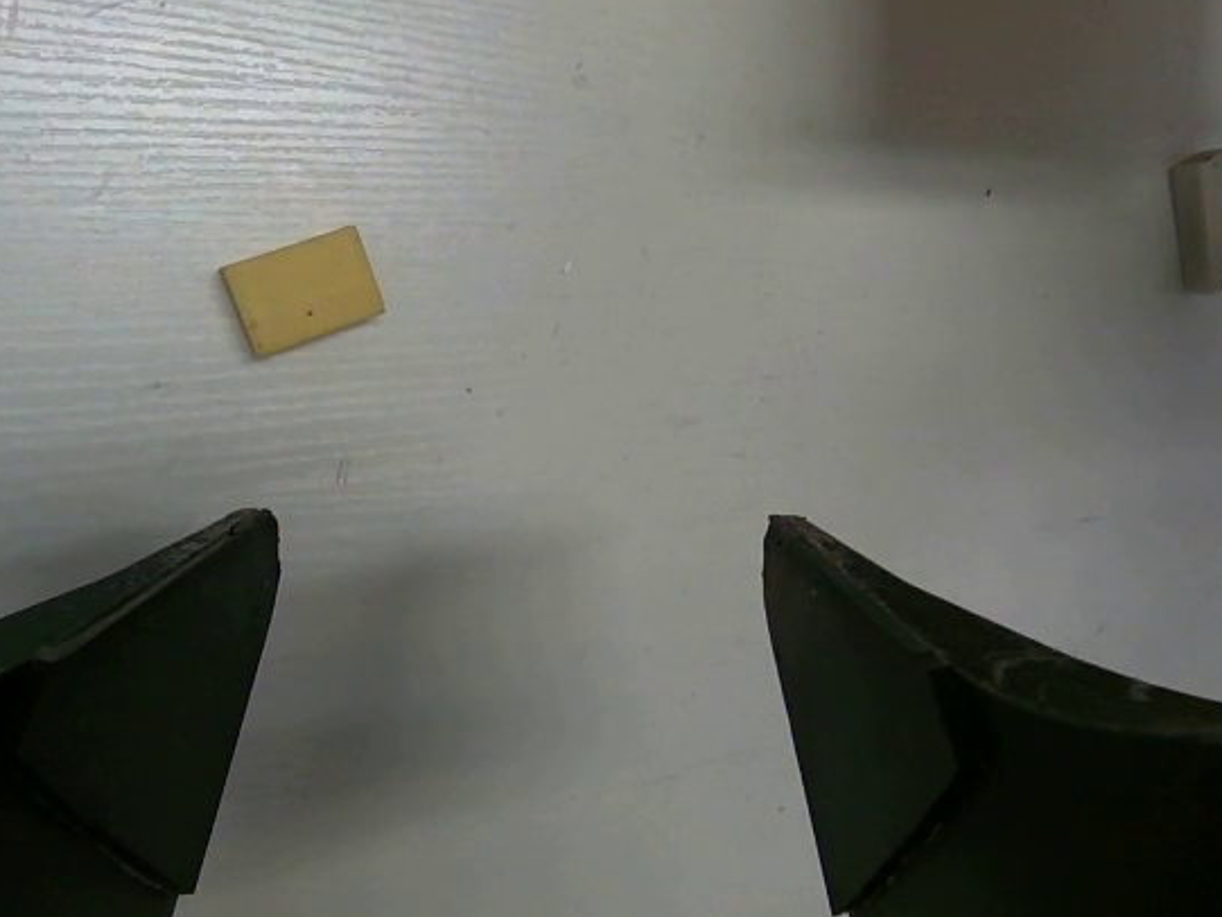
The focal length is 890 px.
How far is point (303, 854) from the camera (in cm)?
23.8
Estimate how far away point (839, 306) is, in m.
0.29
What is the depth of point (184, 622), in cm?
11.4
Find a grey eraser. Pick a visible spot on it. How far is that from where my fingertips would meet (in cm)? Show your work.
Where the fingertips would meet: at (515, 533), depth ≈ 14.9 cm
Grey eraser: at (1205, 188), depth ≈ 34.2 cm
Forward = object depth - fingertip depth = 34.2 - 14.9 = 19.3 cm
Right of the fingertips ≈ 26.2 cm
Down from the fingertips ≈ -11.2 cm
Total distance = √(forward² + right² + down²) = √(19.3² + 26.2² + (-11.2)²) = 34.4 cm
